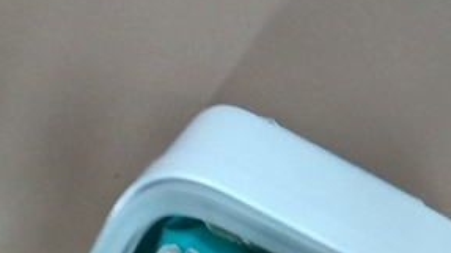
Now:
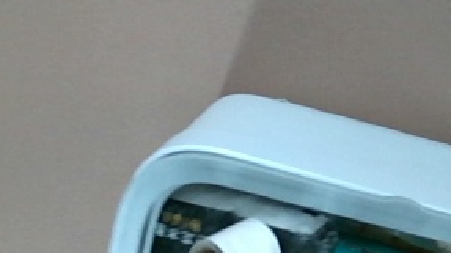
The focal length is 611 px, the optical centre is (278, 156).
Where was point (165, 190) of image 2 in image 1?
[157, 216]
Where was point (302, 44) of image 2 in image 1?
[304, 70]
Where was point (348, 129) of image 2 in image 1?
[332, 169]
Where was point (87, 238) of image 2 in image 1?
[42, 207]
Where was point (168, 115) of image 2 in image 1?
[154, 107]
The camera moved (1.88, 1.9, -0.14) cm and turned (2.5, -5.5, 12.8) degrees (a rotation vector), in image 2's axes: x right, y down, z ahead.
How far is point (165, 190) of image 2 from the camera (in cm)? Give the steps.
Match in image 1: (157, 216)
Lens distortion: small
With the camera's turn undone = (157, 216) rotated by (-2.5, 5.5, -12.8) degrees = (235, 261)
Shift in y = 261 - 190 = 71 px
Pixels from centre = 261 - 156 = 105 px
Depth = (focal length × move down - pixels from centre × move ahead) / shift = (611 × 1.9 - 105 × (-0.14)) / 71 = (1160.9 - (-14.7)) / 71 = 1175.6 / 71 = 16.6 cm
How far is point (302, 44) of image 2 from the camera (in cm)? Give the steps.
Match in image 1: (304, 70)
Lens distortion: small
With the camera's turn undone = (304, 70) rotated by (-2.5, 5.5, -12.8) degrees = (346, 86)
Shift in x = 346 - 302 = 44 px
Pixels from centre = 346 - 278 = 68 px
Depth = (focal length × move right - pixels from centre × move ahead) / shift = (611 × 1.88 - 68 × (-0.14)) / 44 = (1148.68 - (-9.52)) / 44 = 1158.2 / 44 = 26.3 cm
